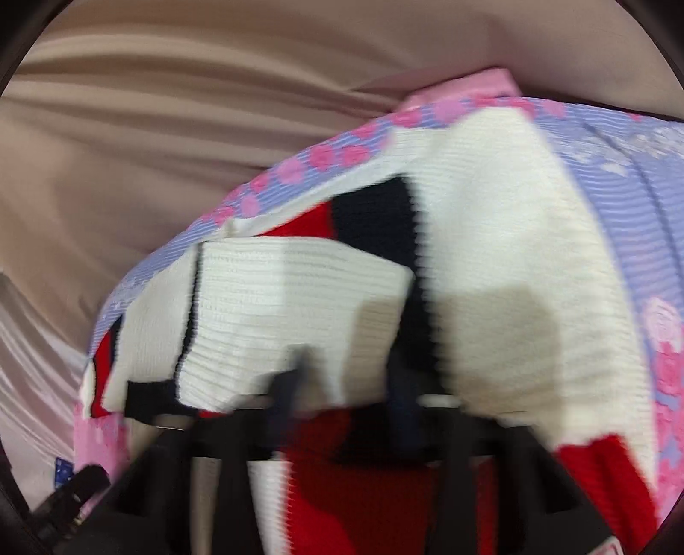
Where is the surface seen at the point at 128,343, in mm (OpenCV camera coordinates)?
(-292, 78, 263)

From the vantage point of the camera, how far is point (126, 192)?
11.38 inches

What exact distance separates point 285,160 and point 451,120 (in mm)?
196

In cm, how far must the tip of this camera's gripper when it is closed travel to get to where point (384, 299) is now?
3.6

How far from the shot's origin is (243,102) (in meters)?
0.21

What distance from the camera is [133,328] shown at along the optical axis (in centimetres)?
27.1

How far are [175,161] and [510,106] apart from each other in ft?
1.29

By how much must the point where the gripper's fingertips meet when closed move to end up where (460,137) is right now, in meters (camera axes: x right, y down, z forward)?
(0.079, -0.138, 0.016)

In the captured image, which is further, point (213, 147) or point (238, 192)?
point (238, 192)

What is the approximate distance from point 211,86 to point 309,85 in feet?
0.34

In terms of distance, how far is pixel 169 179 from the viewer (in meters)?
0.29

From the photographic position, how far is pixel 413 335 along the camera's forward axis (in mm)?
118

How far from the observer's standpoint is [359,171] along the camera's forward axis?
19.2cm

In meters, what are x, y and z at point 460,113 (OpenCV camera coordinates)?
(0.110, -0.162, 0.189)

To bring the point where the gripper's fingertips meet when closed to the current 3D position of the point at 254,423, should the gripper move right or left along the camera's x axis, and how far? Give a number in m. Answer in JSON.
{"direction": "left", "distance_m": 0.028}

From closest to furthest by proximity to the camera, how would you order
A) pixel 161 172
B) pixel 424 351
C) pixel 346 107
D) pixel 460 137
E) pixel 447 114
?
pixel 424 351 < pixel 460 137 < pixel 447 114 < pixel 346 107 < pixel 161 172

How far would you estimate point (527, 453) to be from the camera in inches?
1.89

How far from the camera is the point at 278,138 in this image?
264mm

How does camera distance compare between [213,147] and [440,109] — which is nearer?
[440,109]

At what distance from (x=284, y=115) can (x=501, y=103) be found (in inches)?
8.88

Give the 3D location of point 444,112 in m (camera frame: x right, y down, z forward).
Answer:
(0.097, -0.166, 0.198)

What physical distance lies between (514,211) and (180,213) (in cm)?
42.3

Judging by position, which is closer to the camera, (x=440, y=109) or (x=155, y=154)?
(x=440, y=109)

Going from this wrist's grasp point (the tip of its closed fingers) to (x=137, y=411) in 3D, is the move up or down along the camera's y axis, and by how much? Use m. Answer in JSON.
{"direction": "down", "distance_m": 0.096}

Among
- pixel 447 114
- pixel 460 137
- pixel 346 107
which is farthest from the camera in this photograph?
pixel 346 107

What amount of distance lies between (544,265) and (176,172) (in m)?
0.40

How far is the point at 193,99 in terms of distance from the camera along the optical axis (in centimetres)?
19.5
